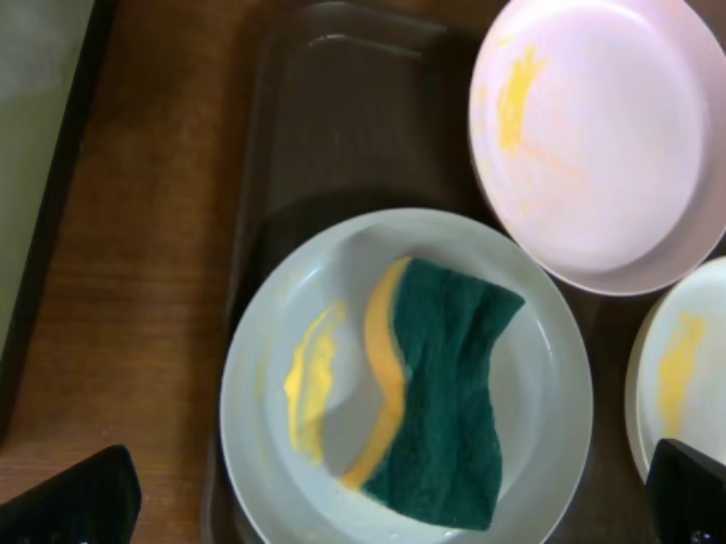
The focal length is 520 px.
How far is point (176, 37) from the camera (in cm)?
25.9
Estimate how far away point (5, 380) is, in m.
0.202
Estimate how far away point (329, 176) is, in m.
0.271
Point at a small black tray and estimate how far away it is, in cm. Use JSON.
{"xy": [358, 150], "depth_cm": 27.8}
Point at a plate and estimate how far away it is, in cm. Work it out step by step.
Location: (329, 532)
Edges: (222, 390), (591, 390)
Size in pixels = 591 - 222 = 369 px
Actual size: about 18.7 cm
Distance = focal length * actual size / size in pixels = 520 * 18.7 / 369 = 26.4 cm
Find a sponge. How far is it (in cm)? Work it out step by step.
Location: (425, 469)
Edges: (416, 519), (450, 271)
Size in pixels = sqrt((450 - 416)^2 + (519 - 271)^2) = 250 px
Actual size: about 11.0 cm
Distance = focal length * actual size / size in pixels = 520 * 11.0 / 250 = 22.9 cm
